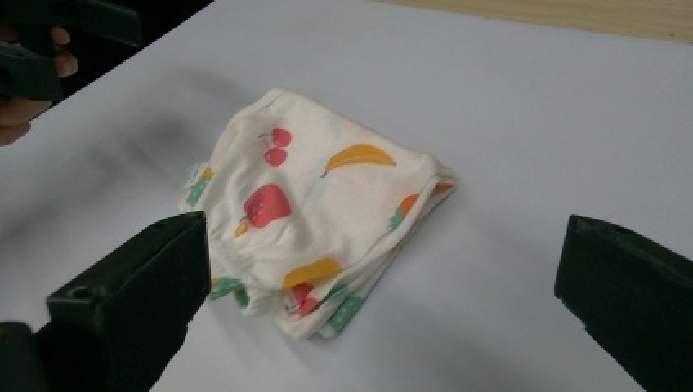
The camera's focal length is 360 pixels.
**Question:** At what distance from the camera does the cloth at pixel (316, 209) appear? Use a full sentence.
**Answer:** The estimated depth of the cloth at pixel (316, 209) from the camera is 21.3 centimeters.

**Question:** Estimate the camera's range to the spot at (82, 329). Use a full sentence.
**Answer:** The scene depth at the spot at (82, 329) is 5.4 centimeters.

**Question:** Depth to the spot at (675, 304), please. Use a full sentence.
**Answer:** The spot at (675, 304) appears at a camera distance of 6.1 centimeters.

